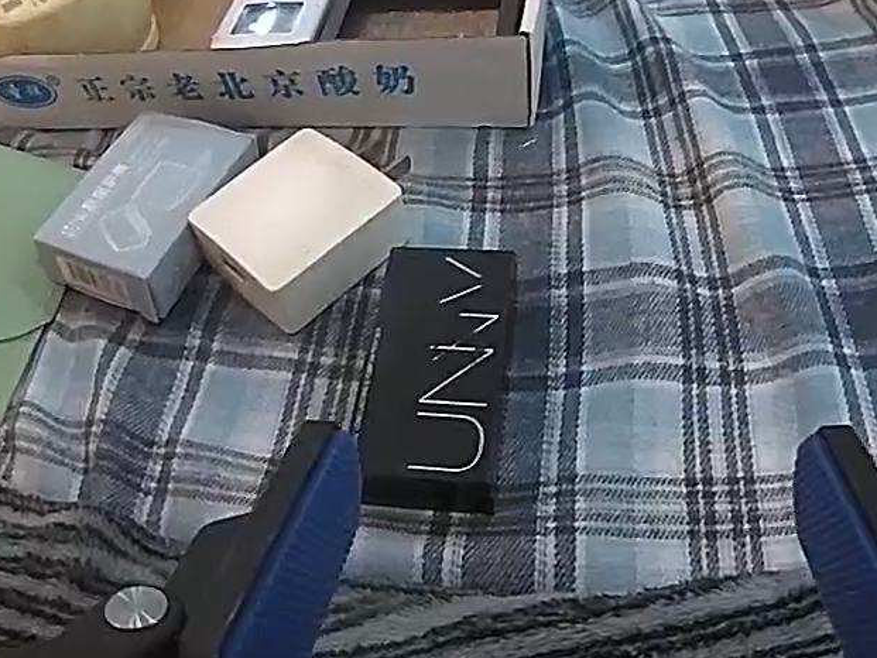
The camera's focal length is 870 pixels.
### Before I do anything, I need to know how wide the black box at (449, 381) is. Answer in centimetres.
3.3 cm

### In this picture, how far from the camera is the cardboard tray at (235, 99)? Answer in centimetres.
27.7 cm

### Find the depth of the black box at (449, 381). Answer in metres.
0.200 m

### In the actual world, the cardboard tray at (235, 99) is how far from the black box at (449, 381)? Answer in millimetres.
139 mm

